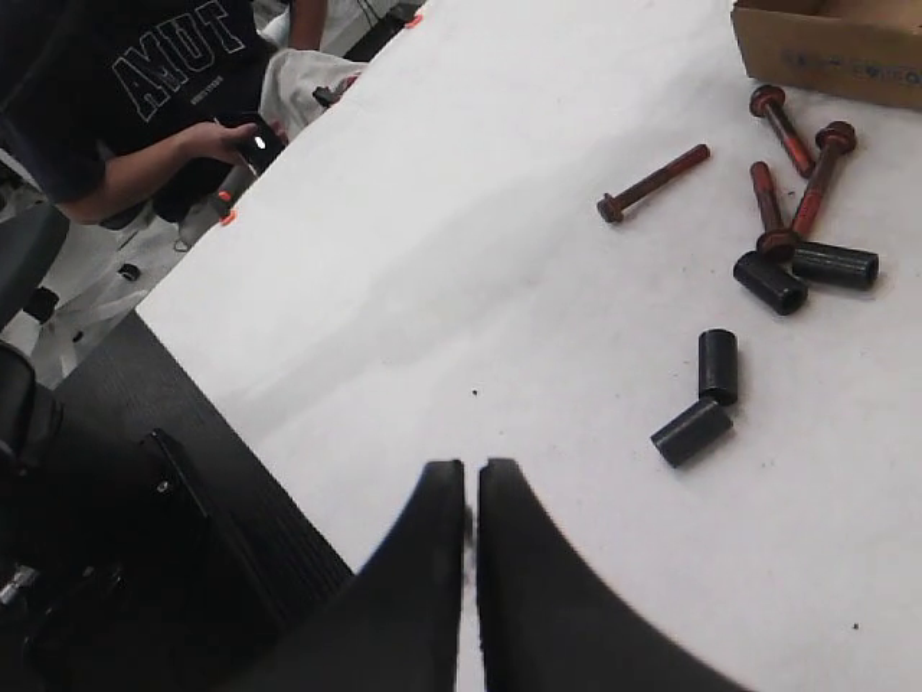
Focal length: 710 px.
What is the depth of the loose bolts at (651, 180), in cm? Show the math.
Physical span ≈ 7.3 cm
Endpoints: (601, 216), (702, 144)
Span in pixels = √((702 − 601)² + (216 − 144)²) = 124 px
Depth = focal length × physical span ÷ span in pixels = 710 × 7.3 ÷ 124 = 41.8 cm
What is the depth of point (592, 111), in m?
0.514
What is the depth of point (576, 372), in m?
0.388
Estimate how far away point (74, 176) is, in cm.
104.9
